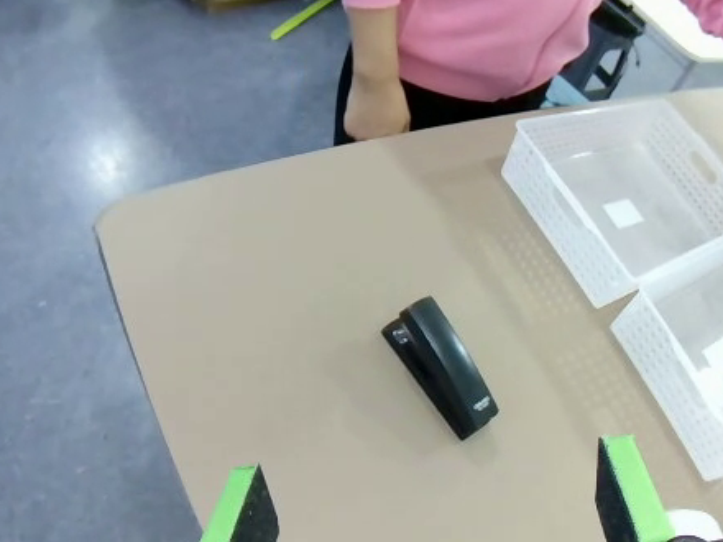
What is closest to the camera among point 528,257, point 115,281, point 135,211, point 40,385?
point 115,281

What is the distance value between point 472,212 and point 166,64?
1.710m

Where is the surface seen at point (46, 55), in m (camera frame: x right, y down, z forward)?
(-1.166, -0.806, 1.900)

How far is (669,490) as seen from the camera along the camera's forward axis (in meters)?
0.489

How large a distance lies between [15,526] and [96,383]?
1.295ft

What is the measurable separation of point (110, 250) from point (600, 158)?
588mm

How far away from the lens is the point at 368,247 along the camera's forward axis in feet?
1.856

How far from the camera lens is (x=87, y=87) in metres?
1.839

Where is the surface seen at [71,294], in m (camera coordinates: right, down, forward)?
(-0.750, 0.055, 1.418)

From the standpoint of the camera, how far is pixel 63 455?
1.192 metres

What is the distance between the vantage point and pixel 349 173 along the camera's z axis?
611 mm

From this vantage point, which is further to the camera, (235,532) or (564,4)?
(564,4)

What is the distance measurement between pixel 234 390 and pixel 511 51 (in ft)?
1.869

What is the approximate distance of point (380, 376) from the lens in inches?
19.53

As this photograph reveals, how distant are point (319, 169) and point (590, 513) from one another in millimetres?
421

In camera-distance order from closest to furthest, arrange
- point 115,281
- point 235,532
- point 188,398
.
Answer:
point 235,532
point 188,398
point 115,281

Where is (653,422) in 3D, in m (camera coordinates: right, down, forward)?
(0.287, 0.148, 0.527)

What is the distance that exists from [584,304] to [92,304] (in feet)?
4.061

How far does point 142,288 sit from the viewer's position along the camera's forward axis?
49.1 cm

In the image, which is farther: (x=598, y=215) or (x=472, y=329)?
(x=598, y=215)

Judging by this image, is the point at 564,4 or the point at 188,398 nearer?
the point at 188,398

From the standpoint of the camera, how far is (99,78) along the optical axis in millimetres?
1872

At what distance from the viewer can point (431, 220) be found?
1.973 ft
